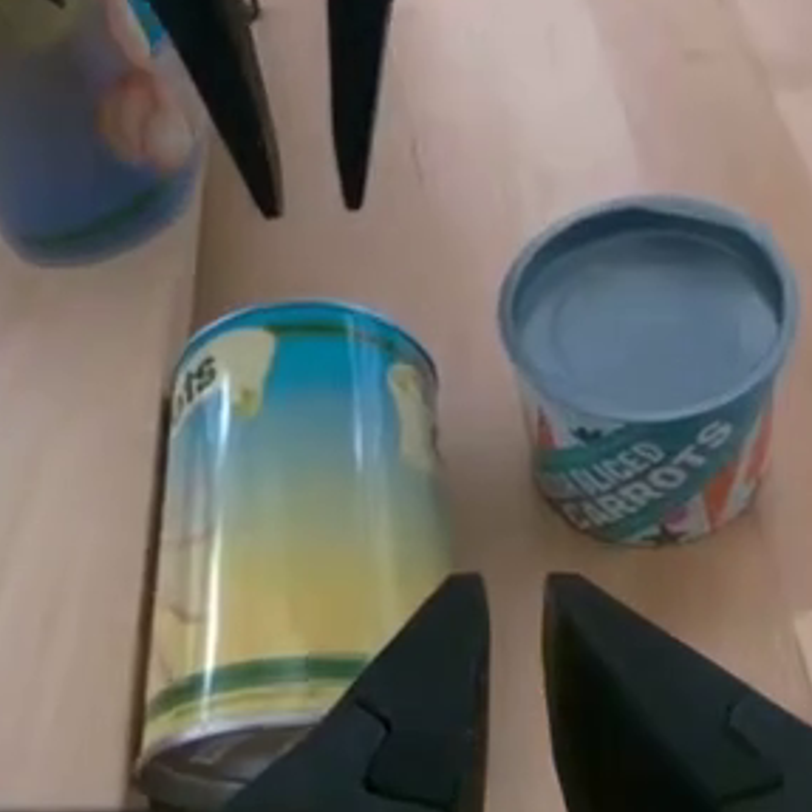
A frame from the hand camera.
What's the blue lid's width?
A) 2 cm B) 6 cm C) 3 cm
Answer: B
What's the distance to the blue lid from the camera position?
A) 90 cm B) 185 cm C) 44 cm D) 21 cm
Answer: D
